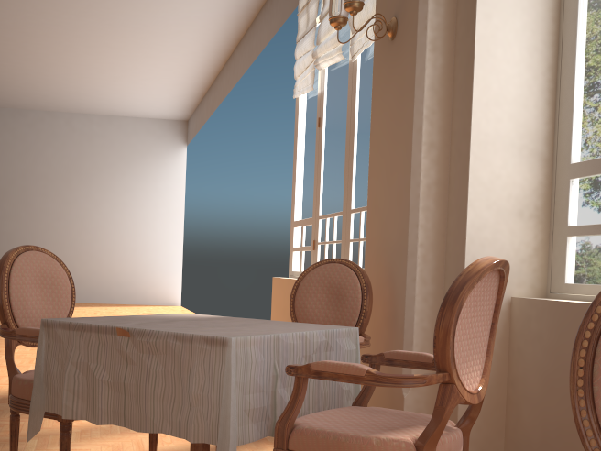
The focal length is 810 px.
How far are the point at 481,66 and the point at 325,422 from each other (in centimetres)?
161

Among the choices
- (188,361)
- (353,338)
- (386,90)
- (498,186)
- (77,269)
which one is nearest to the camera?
(188,361)

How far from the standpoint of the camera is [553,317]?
2945mm

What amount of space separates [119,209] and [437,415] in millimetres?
15590

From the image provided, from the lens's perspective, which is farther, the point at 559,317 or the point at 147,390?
the point at 559,317

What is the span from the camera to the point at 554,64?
3.33 meters

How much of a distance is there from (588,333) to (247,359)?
1.23m

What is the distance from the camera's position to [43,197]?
16771 mm

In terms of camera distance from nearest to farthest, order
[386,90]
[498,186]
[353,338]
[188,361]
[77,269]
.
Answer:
[188,361], [353,338], [498,186], [386,90], [77,269]

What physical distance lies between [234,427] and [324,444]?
0.25m

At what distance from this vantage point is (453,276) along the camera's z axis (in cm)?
330

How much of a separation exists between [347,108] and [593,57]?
2981mm

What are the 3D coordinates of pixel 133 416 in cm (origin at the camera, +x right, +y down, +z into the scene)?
(-50, 57, 238)

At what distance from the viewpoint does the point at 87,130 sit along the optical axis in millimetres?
17069

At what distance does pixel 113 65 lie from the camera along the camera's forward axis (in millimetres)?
12914

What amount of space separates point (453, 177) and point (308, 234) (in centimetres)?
363

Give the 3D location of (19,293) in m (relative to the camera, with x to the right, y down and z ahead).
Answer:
(-1.10, 0.26, 3.09)

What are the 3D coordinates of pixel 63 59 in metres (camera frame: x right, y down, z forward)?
(-3.67, -2.58, 12.58)

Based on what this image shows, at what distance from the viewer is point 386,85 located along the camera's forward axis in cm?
375

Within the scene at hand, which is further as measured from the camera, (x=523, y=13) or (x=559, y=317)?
(x=523, y=13)

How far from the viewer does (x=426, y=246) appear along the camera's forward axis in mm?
3360

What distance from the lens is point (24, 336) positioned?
2871 millimetres

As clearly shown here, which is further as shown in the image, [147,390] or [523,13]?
[523,13]
